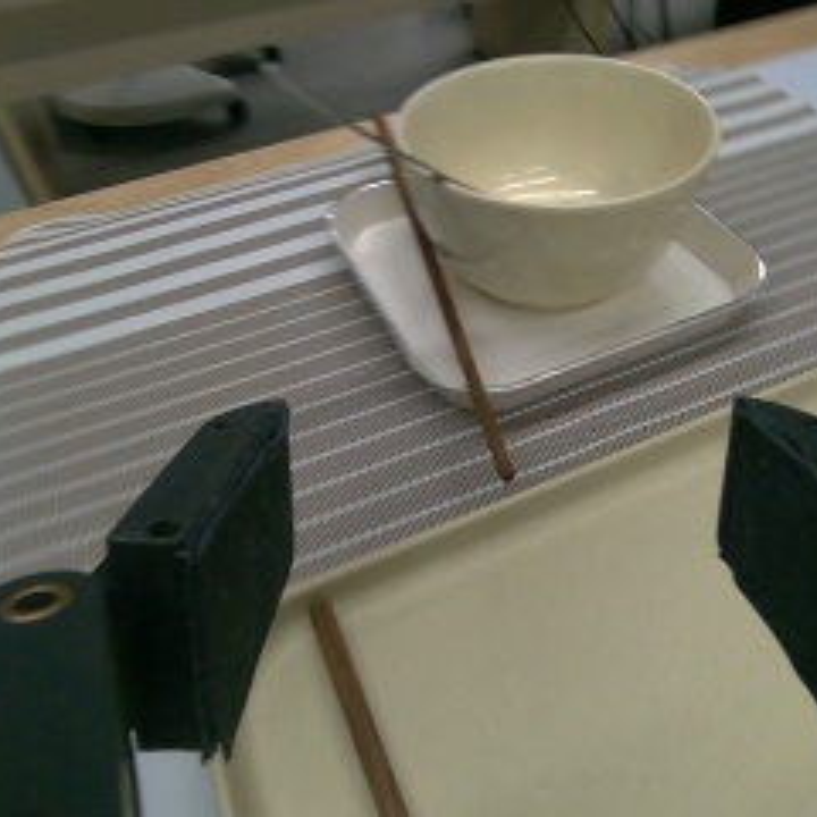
If I push the white plate at [539, 348] from its left side, will it move away from the centre or toward the centre of the photo?
Away from the centre

To tow the cream bowl at [573, 137] further from the centre of the photo, which side of it should the rope be tied to, right or left?
Right

For the shortest reach from an image edge to the white plate at [539, 348], should the arm enter from the left or right edge?
Right

